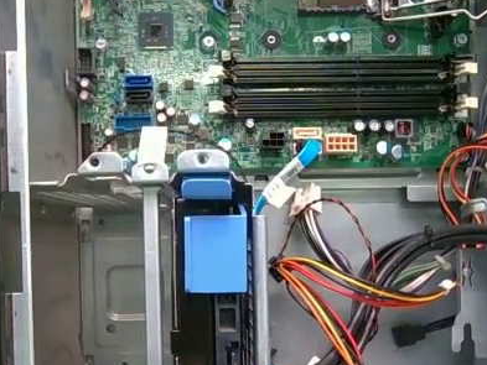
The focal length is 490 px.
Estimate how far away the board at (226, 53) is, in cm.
30.8
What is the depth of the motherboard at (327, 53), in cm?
30.7
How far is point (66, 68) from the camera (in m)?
0.29
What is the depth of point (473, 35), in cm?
31.8
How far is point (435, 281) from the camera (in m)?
0.32
